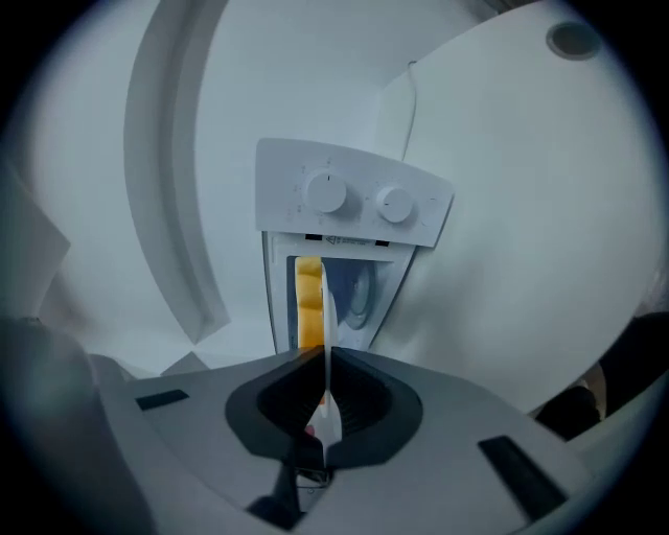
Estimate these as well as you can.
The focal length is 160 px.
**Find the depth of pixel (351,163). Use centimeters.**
14.6 centimeters

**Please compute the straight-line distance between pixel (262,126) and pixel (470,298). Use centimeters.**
61.6 centimeters

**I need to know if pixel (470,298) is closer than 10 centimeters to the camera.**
nope

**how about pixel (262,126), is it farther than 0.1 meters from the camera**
yep

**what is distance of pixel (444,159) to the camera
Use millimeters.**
193 millimeters

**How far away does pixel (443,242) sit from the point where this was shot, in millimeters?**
212 millimeters

